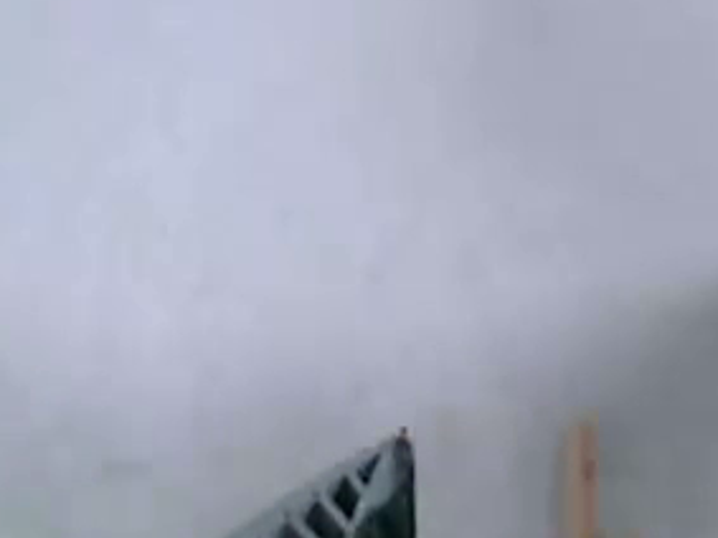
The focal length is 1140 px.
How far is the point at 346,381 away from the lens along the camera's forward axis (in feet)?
0.821

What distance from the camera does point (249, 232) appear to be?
270 millimetres

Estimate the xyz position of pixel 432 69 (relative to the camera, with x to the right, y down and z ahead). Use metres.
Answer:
(0.019, -0.051, 0.291)

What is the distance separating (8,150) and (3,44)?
0.111ft

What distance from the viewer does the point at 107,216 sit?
10.80 inches

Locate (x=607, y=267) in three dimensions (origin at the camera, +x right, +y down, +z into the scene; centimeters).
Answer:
(5.7, 0.0, 26.1)

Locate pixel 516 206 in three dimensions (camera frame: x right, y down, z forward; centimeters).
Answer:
(3.7, -1.5, 27.0)

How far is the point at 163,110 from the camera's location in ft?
0.947

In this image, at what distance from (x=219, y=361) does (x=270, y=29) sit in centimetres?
9.4

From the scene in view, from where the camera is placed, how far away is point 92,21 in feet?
0.998

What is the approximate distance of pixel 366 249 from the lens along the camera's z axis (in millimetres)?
266

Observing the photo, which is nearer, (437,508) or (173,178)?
(437,508)

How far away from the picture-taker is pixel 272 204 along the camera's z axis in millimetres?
274

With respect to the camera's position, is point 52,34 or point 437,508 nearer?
point 437,508

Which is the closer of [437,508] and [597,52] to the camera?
[437,508]

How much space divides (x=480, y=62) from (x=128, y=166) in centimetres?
9.1

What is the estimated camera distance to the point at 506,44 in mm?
294

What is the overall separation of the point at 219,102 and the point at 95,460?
94 mm

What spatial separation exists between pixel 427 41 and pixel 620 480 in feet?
0.410

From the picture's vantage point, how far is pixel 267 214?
27.2 centimetres

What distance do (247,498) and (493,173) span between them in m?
0.096
